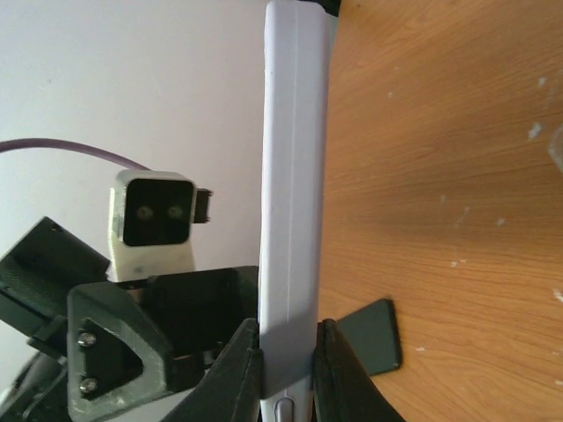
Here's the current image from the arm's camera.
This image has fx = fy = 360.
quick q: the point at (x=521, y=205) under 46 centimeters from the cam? Yes.
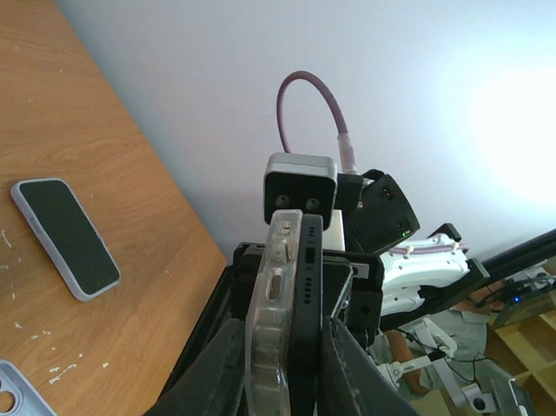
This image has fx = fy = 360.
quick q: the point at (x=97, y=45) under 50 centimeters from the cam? No.
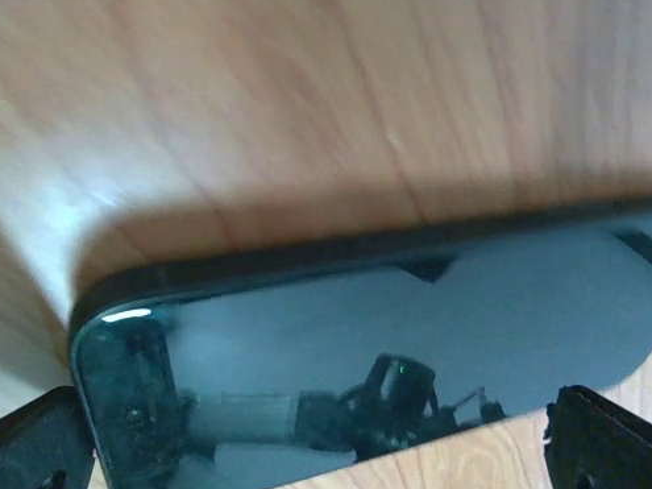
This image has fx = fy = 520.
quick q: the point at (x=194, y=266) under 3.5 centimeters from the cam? No.
